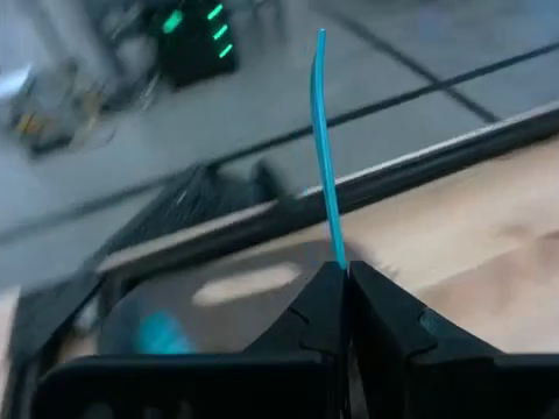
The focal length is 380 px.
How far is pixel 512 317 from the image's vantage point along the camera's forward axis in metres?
0.244

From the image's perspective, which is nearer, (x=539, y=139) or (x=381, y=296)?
(x=381, y=296)

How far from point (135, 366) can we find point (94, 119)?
2.819 m

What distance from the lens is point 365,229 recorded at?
1.059 feet

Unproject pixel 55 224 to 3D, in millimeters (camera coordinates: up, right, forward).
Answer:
(-71, -1067, 1888)

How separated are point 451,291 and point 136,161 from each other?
206.1 cm

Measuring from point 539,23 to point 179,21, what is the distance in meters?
2.301

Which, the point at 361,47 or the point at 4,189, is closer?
the point at 4,189

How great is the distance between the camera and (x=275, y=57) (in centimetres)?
267.4

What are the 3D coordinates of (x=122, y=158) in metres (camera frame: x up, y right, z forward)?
(0.277, -0.853, 2.143)

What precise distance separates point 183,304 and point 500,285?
0.241 metres

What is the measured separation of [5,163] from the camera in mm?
2357

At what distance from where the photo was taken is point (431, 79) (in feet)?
6.843

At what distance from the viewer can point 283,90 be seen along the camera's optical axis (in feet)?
7.618

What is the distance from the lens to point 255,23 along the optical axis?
10.350ft

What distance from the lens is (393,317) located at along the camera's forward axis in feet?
0.228

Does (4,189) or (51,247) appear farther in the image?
(4,189)

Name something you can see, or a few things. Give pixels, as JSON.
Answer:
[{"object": "thin teal-blue handle", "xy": [325, 153]}]
